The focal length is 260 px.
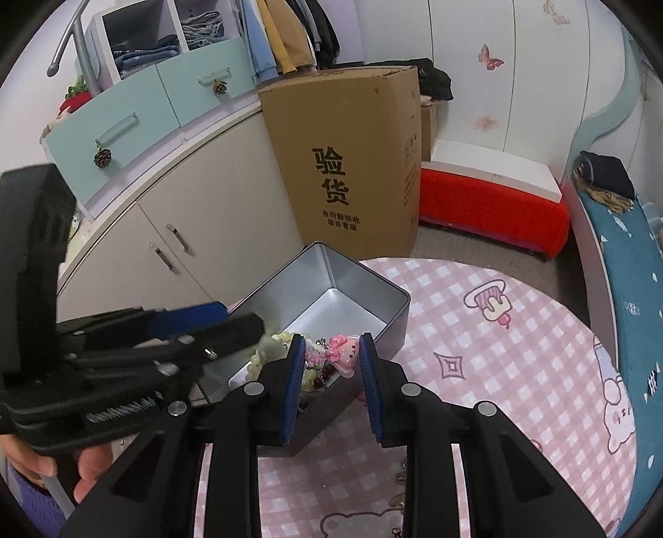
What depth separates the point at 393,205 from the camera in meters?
0.788

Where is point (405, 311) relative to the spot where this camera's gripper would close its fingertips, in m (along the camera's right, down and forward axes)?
(0.045, -0.015, 0.029)

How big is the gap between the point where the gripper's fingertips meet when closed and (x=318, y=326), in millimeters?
107

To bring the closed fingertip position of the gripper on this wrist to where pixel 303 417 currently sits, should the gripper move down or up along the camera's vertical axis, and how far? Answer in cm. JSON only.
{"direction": "down", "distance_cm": 4.3}

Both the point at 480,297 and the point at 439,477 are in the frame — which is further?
the point at 480,297

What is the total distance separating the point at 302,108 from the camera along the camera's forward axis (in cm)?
62.0

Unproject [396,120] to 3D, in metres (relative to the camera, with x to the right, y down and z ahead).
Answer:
(0.165, -0.410, 0.564)

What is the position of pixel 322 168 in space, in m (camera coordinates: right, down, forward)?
(-0.036, -0.358, 0.786)

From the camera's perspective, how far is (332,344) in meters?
0.121

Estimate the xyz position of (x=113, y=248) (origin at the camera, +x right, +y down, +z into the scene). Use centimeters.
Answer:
(-52.1, -6.9, 43.9)

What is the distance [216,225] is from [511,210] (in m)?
1.158

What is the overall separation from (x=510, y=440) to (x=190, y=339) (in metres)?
0.124

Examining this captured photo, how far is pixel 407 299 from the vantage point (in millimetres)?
161

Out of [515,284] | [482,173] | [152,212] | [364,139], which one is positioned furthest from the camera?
[482,173]

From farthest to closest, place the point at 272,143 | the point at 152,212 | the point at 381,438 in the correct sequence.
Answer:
the point at 272,143, the point at 152,212, the point at 381,438

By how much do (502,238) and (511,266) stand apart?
0.479 feet

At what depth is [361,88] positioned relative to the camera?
50.3 cm

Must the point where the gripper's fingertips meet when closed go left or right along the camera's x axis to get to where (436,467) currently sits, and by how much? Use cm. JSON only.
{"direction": "right", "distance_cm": 2.4}

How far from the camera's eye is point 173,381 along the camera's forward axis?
66mm

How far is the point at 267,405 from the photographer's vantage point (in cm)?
7.3

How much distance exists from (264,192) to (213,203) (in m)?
0.228

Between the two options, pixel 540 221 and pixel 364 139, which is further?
pixel 540 221

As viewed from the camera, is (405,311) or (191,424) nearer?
(191,424)

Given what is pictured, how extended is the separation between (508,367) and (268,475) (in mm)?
218

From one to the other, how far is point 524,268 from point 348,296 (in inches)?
46.73

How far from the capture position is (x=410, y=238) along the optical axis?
106.0 centimetres

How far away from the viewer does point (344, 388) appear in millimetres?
153
